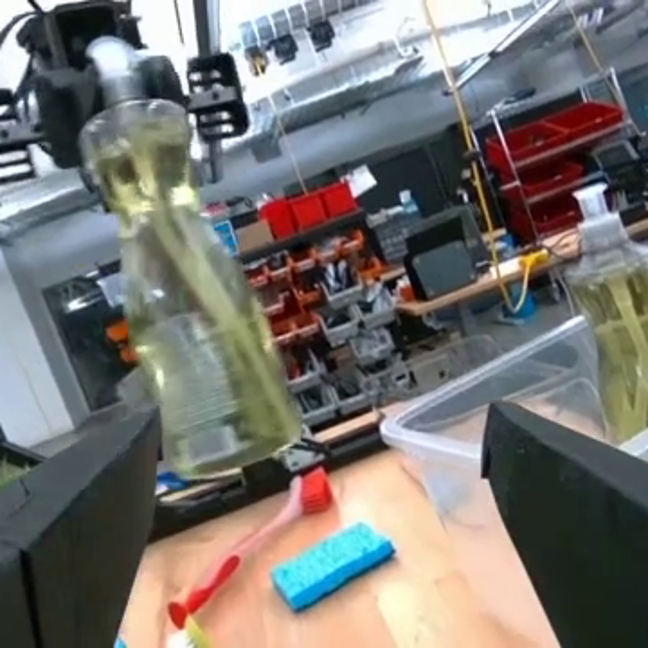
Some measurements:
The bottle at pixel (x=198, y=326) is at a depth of 290 millimetres.
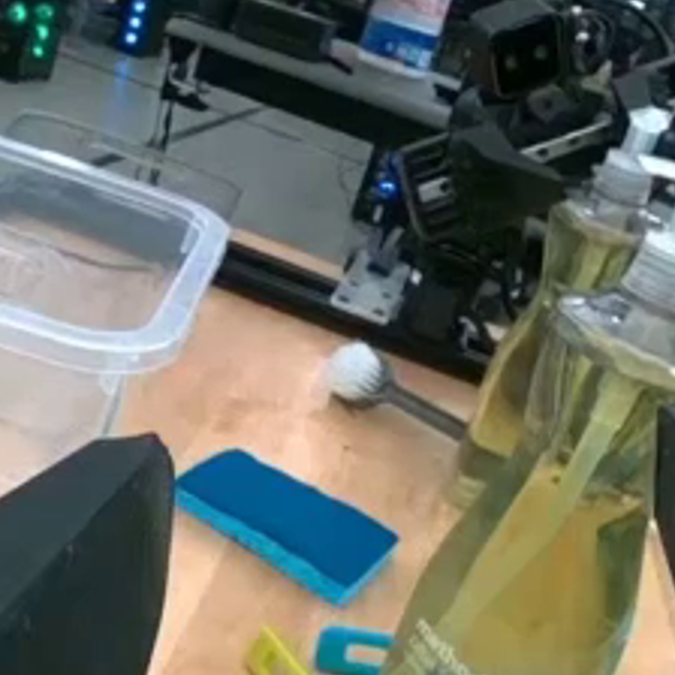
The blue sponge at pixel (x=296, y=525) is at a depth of 486 millimetres.
